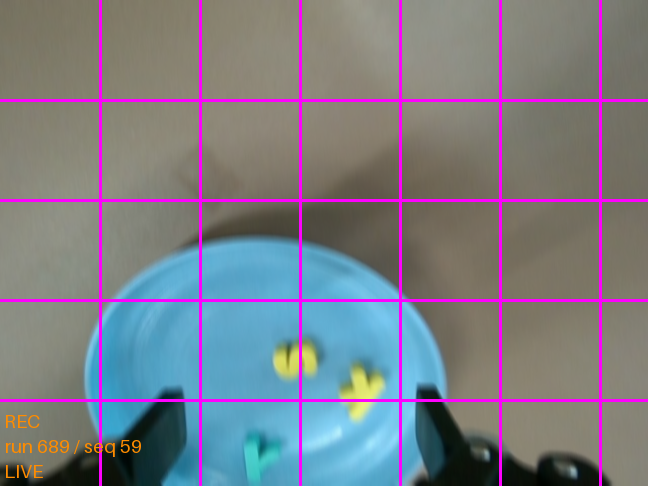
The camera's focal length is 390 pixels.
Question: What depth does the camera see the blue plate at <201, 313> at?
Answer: 216mm.

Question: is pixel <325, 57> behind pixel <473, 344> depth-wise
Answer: No.

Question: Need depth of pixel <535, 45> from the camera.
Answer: 178mm.

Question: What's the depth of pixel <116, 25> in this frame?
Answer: 175mm.

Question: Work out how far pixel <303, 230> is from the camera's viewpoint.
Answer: 207mm.

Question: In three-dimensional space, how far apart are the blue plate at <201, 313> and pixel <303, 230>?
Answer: 73mm.

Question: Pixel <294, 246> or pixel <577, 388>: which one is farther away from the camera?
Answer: Pixel <577, 388>.

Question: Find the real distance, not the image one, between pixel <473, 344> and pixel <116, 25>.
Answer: 246mm.

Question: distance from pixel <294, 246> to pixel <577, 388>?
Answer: 199mm.

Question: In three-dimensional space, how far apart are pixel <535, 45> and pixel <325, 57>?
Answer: 96mm.

